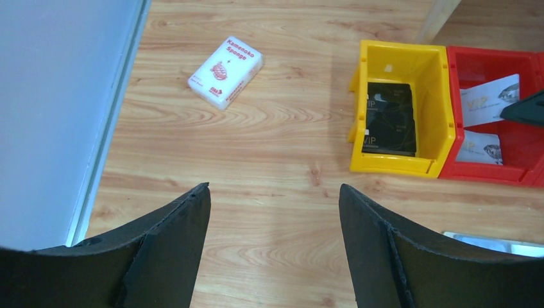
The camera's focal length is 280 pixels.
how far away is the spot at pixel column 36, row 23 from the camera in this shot 35.2 cm
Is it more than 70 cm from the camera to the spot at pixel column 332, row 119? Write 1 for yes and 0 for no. 0
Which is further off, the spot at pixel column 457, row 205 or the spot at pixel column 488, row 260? the spot at pixel column 457, row 205
